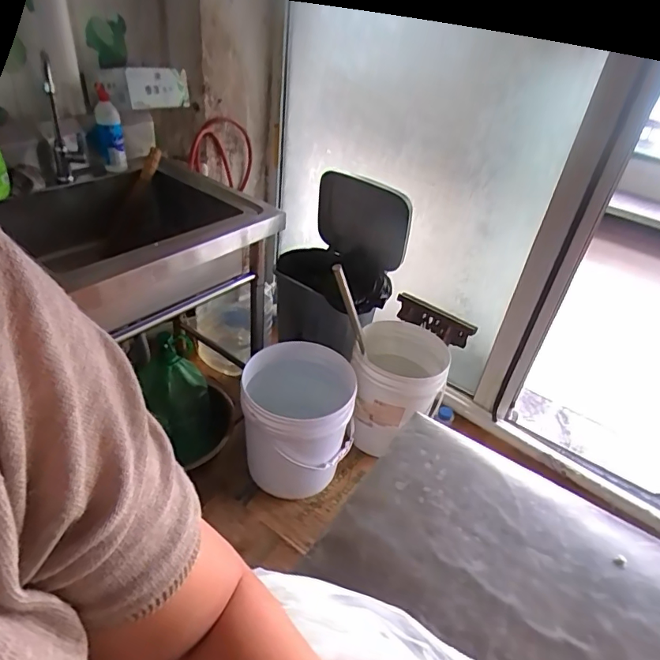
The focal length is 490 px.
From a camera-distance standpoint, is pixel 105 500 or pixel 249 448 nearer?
pixel 105 500

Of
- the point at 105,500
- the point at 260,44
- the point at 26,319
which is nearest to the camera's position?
the point at 26,319

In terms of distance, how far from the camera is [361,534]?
55.7 cm

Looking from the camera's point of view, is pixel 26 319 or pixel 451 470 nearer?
pixel 26 319

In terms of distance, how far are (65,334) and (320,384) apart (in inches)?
53.10

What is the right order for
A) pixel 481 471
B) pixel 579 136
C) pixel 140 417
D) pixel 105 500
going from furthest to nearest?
1. pixel 579 136
2. pixel 481 471
3. pixel 140 417
4. pixel 105 500

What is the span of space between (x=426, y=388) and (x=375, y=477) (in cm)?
81.6

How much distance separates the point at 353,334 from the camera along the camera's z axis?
1.504m

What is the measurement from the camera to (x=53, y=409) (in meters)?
0.190

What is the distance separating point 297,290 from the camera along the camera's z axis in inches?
64.27

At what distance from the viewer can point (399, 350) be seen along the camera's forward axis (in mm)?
1665

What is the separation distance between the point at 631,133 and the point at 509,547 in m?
0.972

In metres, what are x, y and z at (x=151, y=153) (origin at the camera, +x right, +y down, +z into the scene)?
(-0.523, -0.516, 1.427)

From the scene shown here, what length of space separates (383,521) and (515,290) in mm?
1164

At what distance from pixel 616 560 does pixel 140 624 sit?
1.840ft

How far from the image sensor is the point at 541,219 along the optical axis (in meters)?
1.368

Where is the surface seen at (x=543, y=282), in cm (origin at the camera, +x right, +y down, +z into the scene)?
(65.8, -14.7, 150.3)

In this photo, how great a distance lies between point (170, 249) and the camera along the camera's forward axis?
1.101m

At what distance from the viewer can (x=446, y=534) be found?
1.890 ft

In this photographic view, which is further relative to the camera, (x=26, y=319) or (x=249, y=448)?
(x=249, y=448)

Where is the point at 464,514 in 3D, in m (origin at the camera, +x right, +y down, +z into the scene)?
(0.166, 0.228, 0.602)

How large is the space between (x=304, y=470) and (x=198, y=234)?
2.348 feet

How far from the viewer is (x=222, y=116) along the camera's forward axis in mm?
1624
